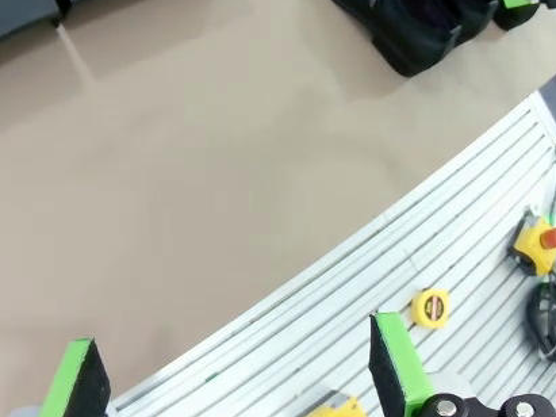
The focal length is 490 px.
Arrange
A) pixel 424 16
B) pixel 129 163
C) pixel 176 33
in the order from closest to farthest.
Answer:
pixel 129 163, pixel 176 33, pixel 424 16

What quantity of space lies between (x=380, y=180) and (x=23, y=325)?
42.7 cm

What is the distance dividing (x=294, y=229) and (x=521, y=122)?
646 mm

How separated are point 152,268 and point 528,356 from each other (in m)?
0.713

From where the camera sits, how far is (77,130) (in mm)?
464

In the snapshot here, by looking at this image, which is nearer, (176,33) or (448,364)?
(176,33)

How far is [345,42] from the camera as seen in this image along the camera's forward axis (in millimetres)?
611

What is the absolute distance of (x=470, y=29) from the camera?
24.99 inches

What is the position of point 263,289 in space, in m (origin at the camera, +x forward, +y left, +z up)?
(0.504, 0.015, -0.083)

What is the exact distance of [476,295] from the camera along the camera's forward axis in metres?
0.782

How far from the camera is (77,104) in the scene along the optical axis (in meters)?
0.470

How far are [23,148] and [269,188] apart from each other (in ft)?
0.858

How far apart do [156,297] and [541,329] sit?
27.33 inches

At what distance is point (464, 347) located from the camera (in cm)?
75.5

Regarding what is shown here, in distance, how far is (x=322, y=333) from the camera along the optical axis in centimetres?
66.9

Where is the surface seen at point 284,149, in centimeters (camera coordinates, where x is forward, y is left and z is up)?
(54.6, -0.8, 6.5)

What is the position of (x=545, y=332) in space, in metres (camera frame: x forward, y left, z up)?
(0.789, -0.492, -0.224)

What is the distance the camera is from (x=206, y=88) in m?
0.526

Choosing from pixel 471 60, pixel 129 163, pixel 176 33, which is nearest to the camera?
pixel 129 163

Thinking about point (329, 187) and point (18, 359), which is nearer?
point (18, 359)

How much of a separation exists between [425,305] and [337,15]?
1.437ft

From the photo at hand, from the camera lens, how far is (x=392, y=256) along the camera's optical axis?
736 mm

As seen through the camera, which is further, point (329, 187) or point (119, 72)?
point (329, 187)
